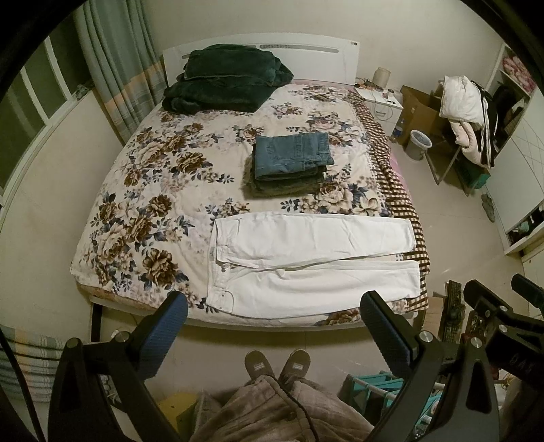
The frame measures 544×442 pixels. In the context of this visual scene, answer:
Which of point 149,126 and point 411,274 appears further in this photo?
point 149,126

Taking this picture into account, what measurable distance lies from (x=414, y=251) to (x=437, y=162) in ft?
6.05

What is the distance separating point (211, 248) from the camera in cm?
73.3

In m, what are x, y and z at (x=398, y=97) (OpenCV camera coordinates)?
(1.280, -1.330, 1.585)

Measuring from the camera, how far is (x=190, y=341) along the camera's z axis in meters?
1.09

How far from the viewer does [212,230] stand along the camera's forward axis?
0.78 metres

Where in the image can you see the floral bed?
(163, 190)

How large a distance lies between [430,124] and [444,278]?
1.47 metres

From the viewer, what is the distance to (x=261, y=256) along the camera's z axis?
0.70 metres

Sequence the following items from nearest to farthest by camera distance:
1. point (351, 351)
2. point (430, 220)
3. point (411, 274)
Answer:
point (411, 274) → point (351, 351) → point (430, 220)

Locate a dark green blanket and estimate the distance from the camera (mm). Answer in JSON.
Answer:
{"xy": [224, 82], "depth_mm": 1292}

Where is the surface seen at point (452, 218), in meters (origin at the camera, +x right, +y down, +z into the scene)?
(1.769, -0.077, 1.535)

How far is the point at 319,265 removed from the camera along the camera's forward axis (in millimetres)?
687

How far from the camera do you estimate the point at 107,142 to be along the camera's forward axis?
122.1 cm

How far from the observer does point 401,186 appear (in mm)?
847

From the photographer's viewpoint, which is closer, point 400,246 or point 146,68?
point 400,246

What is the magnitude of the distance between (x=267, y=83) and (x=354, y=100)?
717mm

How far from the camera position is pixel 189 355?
1043 mm

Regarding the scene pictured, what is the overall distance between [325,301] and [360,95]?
177.3cm
